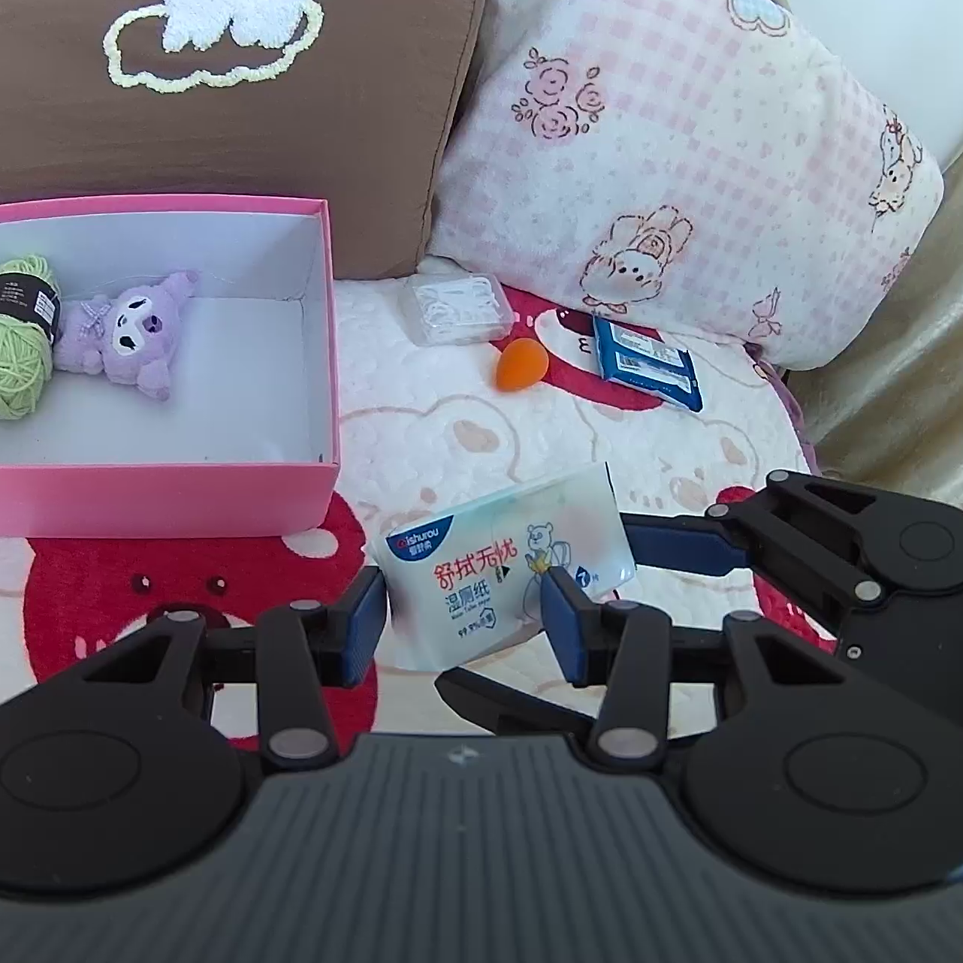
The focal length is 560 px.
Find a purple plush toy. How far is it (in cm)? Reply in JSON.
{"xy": [126, 337], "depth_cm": 33.8}
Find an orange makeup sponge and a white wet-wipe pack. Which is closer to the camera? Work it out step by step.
Orange makeup sponge: pixel (523, 364), depth ≈ 46.2 cm
White wet-wipe pack: pixel (464, 571), depth ≈ 14.8 cm
Comparison: 14.8 < 46.2
Closer: white wet-wipe pack
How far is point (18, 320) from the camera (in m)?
0.282
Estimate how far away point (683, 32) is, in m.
0.329
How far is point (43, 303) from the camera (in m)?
0.307
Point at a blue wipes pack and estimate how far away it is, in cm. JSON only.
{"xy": [635, 360], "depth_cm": 52.2}
